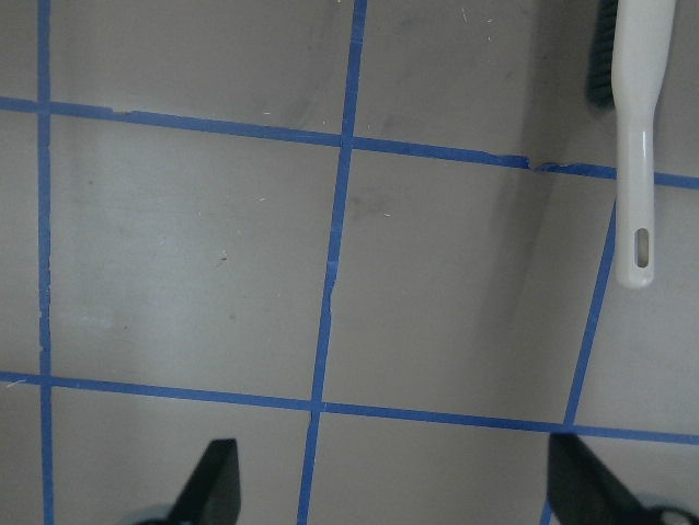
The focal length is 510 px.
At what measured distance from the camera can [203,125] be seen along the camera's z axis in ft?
1.351

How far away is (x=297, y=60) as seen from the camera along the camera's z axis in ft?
1.322

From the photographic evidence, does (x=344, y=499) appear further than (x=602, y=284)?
Yes

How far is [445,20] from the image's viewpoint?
0.398 metres

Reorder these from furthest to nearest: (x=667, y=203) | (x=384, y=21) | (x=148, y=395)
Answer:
1. (x=148, y=395)
2. (x=667, y=203)
3. (x=384, y=21)

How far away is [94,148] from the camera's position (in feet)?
1.360

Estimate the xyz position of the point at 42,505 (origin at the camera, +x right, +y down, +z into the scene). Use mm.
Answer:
(-298, 236, 490)

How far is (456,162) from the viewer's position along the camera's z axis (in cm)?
42.3

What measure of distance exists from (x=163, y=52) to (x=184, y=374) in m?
0.273

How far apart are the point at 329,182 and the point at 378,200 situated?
1.73 inches

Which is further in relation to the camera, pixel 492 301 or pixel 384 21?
pixel 492 301

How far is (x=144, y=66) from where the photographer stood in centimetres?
40.1

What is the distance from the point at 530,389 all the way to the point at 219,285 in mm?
299

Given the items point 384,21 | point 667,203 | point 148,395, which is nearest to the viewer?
point 384,21

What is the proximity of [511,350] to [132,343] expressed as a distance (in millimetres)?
341

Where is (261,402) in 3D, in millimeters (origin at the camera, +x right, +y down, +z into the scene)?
(-81, 129, 469)

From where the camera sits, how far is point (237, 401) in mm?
468

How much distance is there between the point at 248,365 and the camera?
1.509 feet

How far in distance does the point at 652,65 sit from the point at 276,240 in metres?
0.311

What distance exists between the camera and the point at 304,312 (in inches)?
17.70

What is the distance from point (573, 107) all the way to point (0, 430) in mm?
584

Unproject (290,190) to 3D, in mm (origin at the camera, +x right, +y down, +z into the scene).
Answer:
(-49, -60, 425)

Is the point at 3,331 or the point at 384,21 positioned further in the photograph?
the point at 3,331
